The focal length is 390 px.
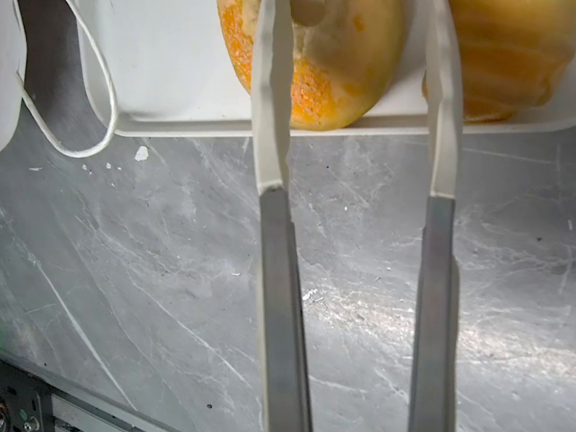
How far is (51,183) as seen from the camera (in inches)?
13.78

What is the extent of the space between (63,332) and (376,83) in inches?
13.52

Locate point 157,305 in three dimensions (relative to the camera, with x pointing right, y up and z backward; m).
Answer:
(-0.090, -0.062, -0.298)

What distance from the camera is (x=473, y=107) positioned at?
140mm

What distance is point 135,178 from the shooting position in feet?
0.961

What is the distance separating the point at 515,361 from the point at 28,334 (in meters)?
0.423

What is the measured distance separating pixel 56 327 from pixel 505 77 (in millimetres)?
394

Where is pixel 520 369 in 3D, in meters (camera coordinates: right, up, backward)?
(0.107, -0.066, -0.159)

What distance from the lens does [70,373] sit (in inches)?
14.76

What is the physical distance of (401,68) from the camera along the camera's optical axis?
17.7cm

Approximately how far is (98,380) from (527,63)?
0.373 meters

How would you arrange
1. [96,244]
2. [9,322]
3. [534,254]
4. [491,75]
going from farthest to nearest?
[9,322] > [96,244] > [534,254] > [491,75]

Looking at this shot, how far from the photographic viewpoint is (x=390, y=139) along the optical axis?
186mm

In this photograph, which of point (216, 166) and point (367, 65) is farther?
point (216, 166)

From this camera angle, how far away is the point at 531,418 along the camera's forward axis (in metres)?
0.158

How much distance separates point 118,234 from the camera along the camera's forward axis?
0.311m

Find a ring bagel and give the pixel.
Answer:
(353, 39)

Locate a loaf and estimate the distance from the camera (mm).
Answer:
(517,16), 124 mm

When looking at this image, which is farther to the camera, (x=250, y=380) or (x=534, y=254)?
(x=250, y=380)
